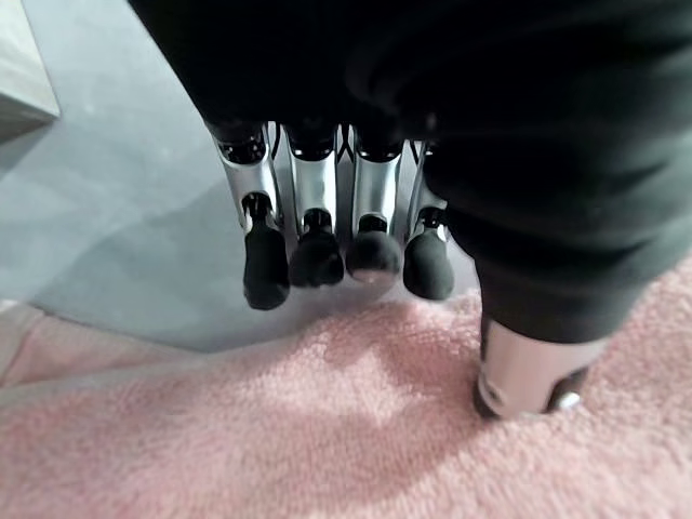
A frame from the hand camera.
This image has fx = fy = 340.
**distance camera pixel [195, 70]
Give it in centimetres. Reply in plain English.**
Along the camera's viewing axis, pixel [195, 70] is 6.8 cm out.

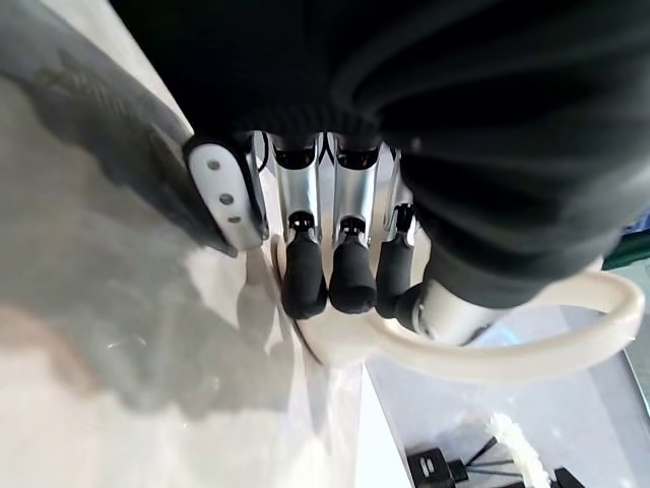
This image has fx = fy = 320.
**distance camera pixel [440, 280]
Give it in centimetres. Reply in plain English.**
Along the camera's viewing axis, pixel [440, 280] is 8.5 cm out.

